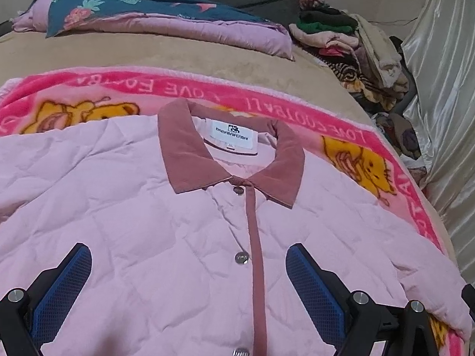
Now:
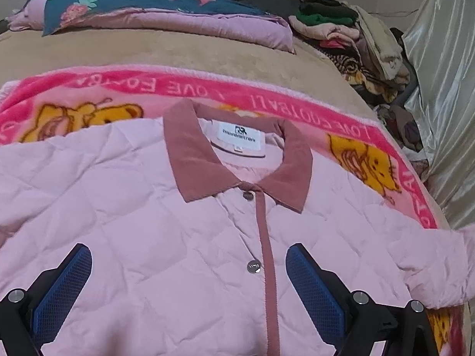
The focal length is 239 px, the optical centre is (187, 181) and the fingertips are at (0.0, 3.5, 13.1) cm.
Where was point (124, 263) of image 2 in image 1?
[112, 248]
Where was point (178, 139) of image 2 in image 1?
[171, 134]
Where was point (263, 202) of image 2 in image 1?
[254, 197]
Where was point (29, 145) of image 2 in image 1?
[28, 136]
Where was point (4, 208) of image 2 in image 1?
[1, 193]
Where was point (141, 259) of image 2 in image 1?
[129, 246]
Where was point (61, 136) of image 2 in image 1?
[60, 130]
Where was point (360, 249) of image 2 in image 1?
[353, 246]
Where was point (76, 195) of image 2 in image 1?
[70, 183]
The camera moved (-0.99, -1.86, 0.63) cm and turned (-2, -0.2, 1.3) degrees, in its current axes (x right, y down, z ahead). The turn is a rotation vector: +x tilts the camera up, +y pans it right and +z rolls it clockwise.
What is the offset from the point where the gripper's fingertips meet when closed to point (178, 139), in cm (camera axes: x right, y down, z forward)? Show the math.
Match in image 1: (171, 134)
Lens distortion: small
Without the rotation = (171, 134) rotated by (2, 0.2, -1.3) degrees = (171, 126)
Disparity in y = 126 - 139 = -13 px
Pixels from centre = 126 - 181 = -55 px
Depth = (focal length · move down - pixels from centre · move ahead) / disparity = (239 · (-1.86) - (-55) · 0.63) / (-13) = (-444.54 - (-34.65)) / (-13) = -409.89 / (-13) = 31.5 cm
Right of the camera ≈ -1.2 cm
Down from the camera ≈ -5.7 cm
Offset = (right, down, depth) - fingertips = (-1.2, -5.7, 31.5) - (0.0, 3.5, 13.1) = (-1.2, -9.2, 18.4) cm
If I closed now, would that point be between the fingertips? no
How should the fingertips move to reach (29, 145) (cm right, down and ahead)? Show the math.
Match in image 1: (28, 136)
Lens distortion: too large to triangulate
Estimated depth ≈ 26.9 cm
Right of the camera ≈ -21.5 cm
Down from the camera ≈ -4.9 cm
Offset = (right, down, depth) - fingertips = (-21.5, -4.9, 26.9) - (0.0, 3.5, 13.1) = (-21.5, -8.4, 13.8) cm
If I closed now, would that point be between the fingertips? no
